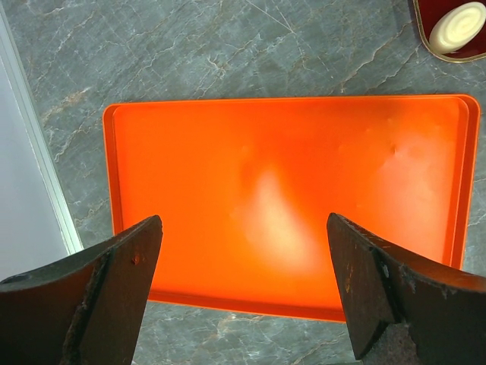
Operator: Estimate depth: the orange tray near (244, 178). Use mm.
Robot: Depth: 281 mm.
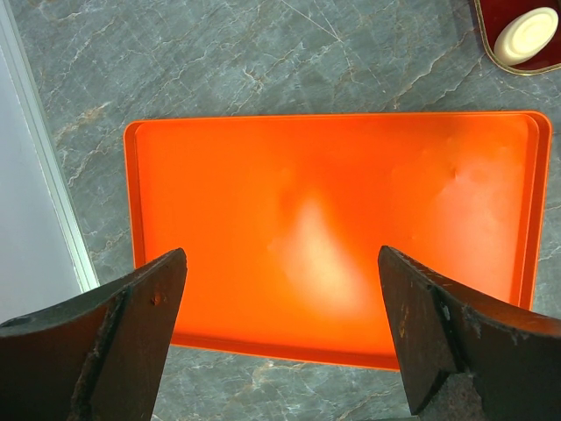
Operator: Estimate depth: the orange tray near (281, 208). Use mm.
Robot: Depth: 285 mm.
